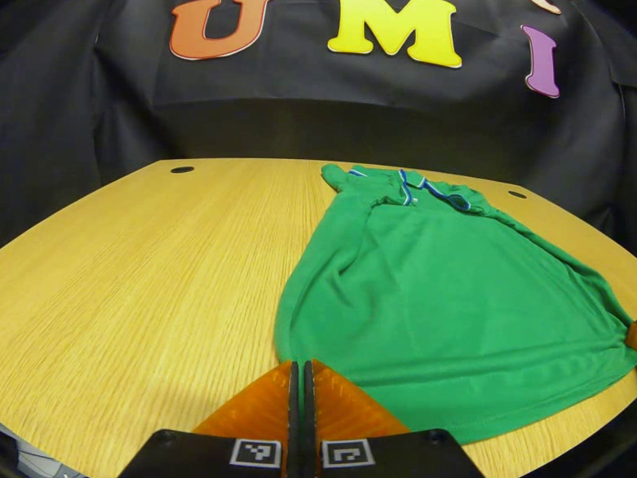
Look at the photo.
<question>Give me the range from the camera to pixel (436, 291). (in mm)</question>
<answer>Pixel (436, 291) has a depth from the camera of 216 mm.</answer>
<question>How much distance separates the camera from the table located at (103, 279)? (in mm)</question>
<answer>The distance between the camera and the table located at (103, 279) comes out to 190 mm.</answer>
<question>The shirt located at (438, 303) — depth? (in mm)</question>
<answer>From where the picture was taken, the shirt located at (438, 303) is about 203 mm away.</answer>
